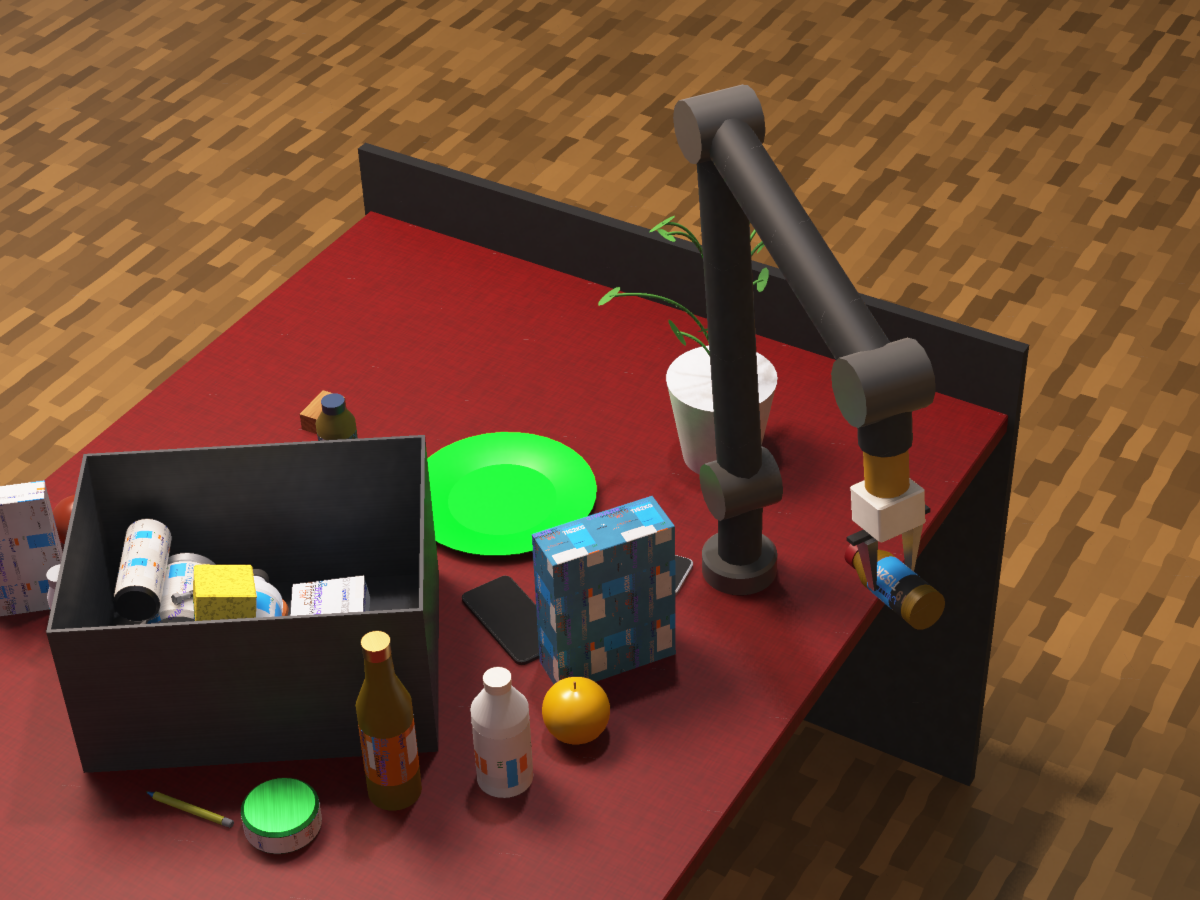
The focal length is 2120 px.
- I'm curious how wide the box located at <606, 592> is. Measure in m.
- 0.16 m
- What is the Euclidean distance between the can located at <142, 570> and the box located at <606, 592> (m)?
- 0.53 m
